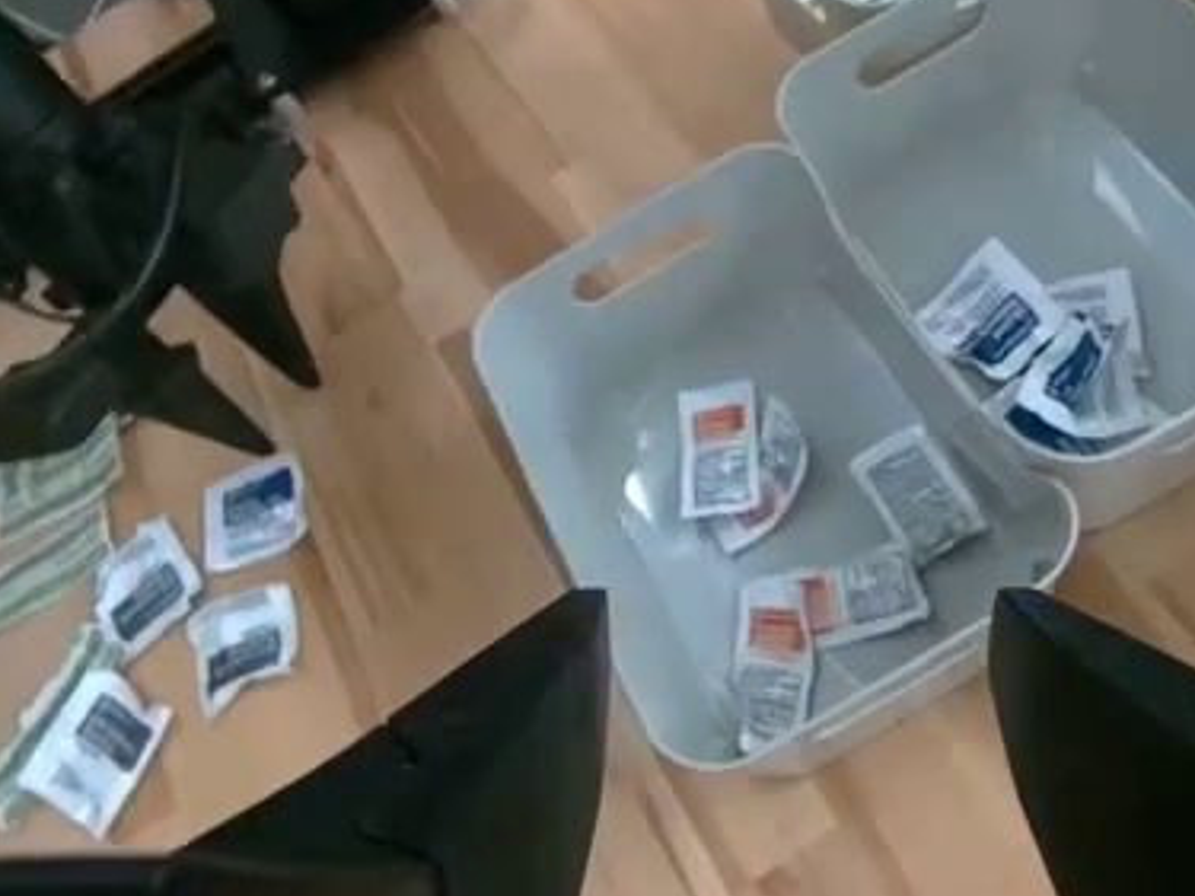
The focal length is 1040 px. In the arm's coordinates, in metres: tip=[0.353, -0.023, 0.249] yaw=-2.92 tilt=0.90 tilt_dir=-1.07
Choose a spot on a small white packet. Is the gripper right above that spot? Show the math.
Small white packet: at (240, 626)
Where the gripper would land: (1018, 868)
Error right in the image ≈ -0.306 m
Error up in the image ≈ 0.104 m
Image right, in the arm's axes = (cos(yaw), sin(yaw)) = (cos(-2.92), sin(-2.92)) = (-0.976, -0.220)
Image up, in the arm's axes = (-sin(yaw), cos(yaw)) = (0.220, -0.976)
Move = error right × image right + error up × image up = -0.306 × (-0.976, -0.220) + 0.104 × (0.220, -0.976) = (0.322, -0.034) m
Goal = tip + move = (0.353, -0.023) + (0.322, -0.034) = (0.675, -0.057) m
Length of the move = √(0.322² + (-0.034)²) = 0.324 m
Lined up (within 0.02 m)? 0.324 ≥ 0.02, so no
